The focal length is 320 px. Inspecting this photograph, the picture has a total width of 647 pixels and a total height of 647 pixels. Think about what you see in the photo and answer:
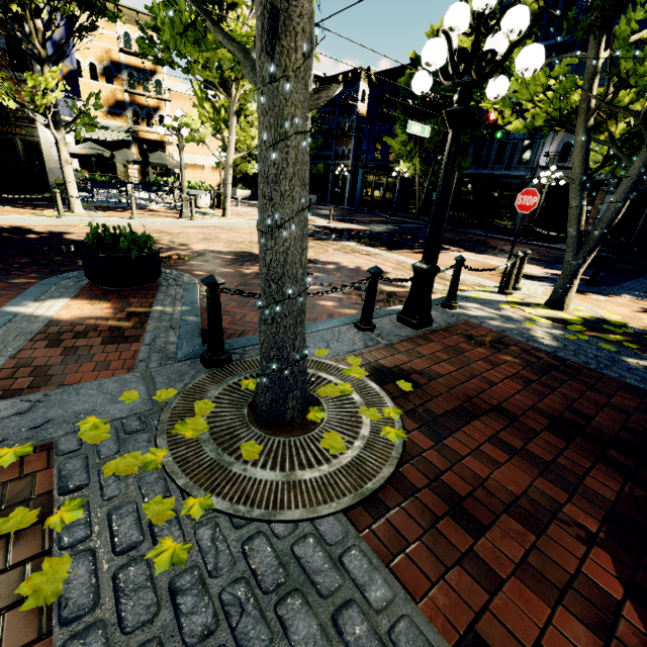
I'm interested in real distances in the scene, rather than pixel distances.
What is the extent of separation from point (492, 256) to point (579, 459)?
11326mm

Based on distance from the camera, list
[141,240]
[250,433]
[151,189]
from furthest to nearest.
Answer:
[151,189], [141,240], [250,433]

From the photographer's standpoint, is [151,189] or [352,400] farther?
[151,189]

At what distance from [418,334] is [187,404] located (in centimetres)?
297

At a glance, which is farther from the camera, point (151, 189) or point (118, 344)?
point (151, 189)

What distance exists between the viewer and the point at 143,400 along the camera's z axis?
101 inches

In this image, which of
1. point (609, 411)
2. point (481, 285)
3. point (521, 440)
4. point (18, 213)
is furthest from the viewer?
point (18, 213)

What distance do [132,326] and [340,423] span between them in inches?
110

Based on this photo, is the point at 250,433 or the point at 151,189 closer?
the point at 250,433

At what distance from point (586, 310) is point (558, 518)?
18.2 ft

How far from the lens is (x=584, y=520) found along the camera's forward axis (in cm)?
197

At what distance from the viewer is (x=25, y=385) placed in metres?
2.63

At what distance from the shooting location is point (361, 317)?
4246 mm

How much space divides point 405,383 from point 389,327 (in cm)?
143

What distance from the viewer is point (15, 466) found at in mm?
1942

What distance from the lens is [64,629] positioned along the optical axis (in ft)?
4.17

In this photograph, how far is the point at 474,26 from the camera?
3316 millimetres

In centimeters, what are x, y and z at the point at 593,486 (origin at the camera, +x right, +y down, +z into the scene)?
(186, 112, 222)

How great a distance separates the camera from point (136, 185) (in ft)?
51.1

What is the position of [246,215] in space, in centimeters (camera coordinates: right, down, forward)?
(-383, -532, 1600)

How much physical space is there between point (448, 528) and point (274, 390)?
1370 millimetres

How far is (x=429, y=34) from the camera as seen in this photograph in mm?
19484

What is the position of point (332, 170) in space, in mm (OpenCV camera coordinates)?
(922, -16437, 34719)
